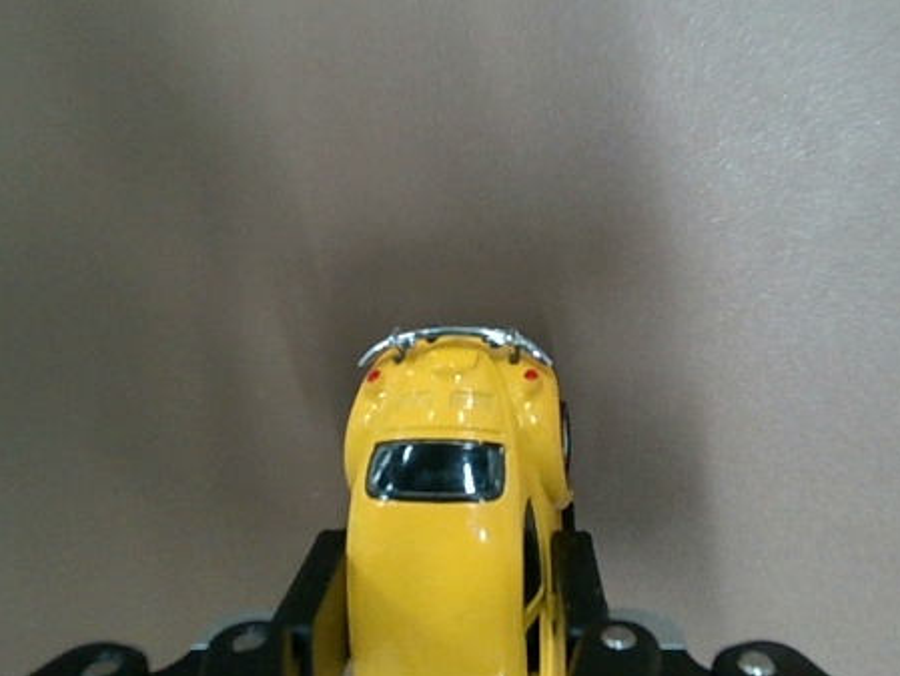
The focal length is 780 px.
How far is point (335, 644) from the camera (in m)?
0.14
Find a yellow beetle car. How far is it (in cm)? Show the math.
Pixel: (458, 446)
Edges: (347, 539), (548, 539)
Apparent span = 548 - 347 = 201 px
Real span ≈ 3.8 cm
Distance from the camera = focal length * real span / apparent span = 780 * 3.8 / 201 = 14.7 cm
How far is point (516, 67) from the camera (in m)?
0.17
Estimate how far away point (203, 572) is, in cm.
19.5
